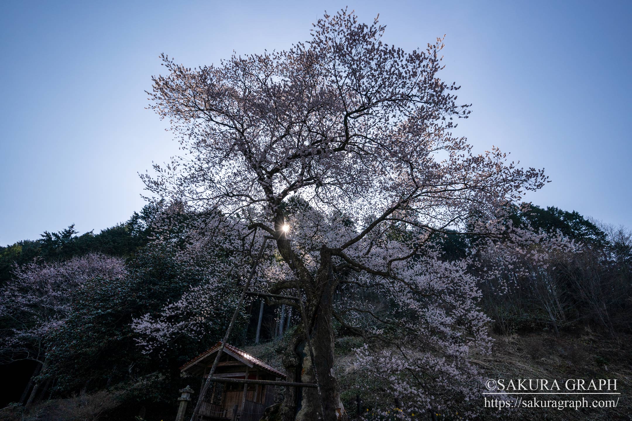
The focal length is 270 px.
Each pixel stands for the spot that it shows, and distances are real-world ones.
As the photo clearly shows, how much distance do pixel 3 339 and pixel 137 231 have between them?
1205 centimetres

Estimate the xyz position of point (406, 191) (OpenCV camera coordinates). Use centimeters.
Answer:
(260, -54, 771)

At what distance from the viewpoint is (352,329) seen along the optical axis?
256 inches

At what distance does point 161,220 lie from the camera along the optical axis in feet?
27.0

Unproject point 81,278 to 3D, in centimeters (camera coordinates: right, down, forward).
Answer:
(-1750, 505, 2005)

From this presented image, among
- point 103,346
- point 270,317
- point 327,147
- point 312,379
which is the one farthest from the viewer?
point 270,317

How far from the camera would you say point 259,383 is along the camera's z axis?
370 cm

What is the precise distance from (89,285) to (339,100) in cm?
1604

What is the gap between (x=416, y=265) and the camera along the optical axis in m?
14.4

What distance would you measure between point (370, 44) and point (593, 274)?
19627 millimetres

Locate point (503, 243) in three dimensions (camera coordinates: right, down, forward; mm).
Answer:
(4600, 816, 6613)

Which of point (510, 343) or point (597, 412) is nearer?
point (597, 412)

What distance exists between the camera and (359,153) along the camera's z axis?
7.31 m

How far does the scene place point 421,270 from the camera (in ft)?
45.1

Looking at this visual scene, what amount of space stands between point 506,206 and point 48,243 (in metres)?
35.9

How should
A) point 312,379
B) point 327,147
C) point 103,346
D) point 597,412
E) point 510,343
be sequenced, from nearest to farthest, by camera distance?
point 312,379, point 327,147, point 597,412, point 103,346, point 510,343

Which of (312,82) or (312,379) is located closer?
(312,379)

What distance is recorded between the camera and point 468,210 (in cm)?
718

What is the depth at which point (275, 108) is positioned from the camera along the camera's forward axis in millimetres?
7418

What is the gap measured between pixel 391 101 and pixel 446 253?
22.1 metres

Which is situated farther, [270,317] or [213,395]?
[270,317]

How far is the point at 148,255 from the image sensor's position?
14438mm

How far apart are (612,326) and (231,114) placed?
2141cm
